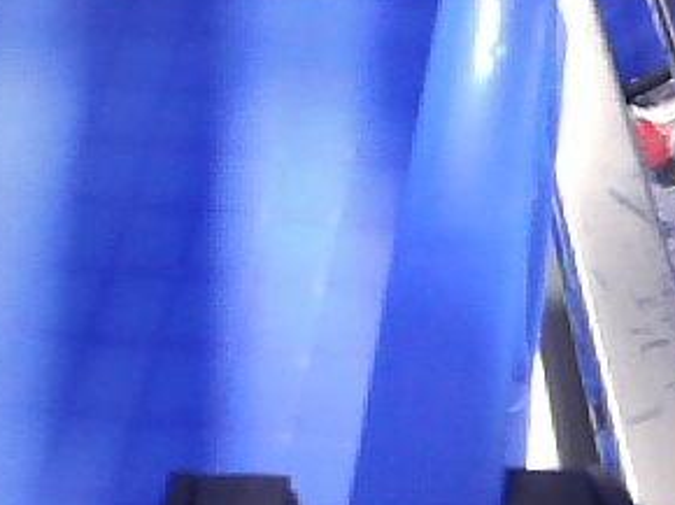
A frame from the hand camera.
Query: How far is the spot at column 338, row 122 from me, looking through this camera?
(A) 34.2 centimeters
(B) 17.7 centimeters
(C) 66.1 centimeters
Result: A
Query: Which lies at the greater depth: the spot at column 287, row 187 or the spot at column 615, row 259?
(A) the spot at column 287, row 187
(B) the spot at column 615, row 259
Result: B
Query: Give the depth of the spot at column 89, row 282 relative to the camera.
(A) 62.7 centimeters
(B) 32.0 centimeters
(C) 16.4 centimeters
Result: B
Query: Give me the direct distance from the spot at column 338, row 122 to the spot at column 615, row 259.
(A) 13.7 centimeters
(B) 6.6 centimeters
(C) 28.6 centimeters
Result: A
Query: Is the gap between the camera and the spot at column 26, row 63 smaller than 30 centimeters?
(A) No
(B) Yes
Result: A
Query: Looking at this photo, is the spot at column 410, row 268 or the spot at column 210, row 264 farther from where the picture was taken?
(A) the spot at column 210, row 264
(B) the spot at column 410, row 268
Result: A
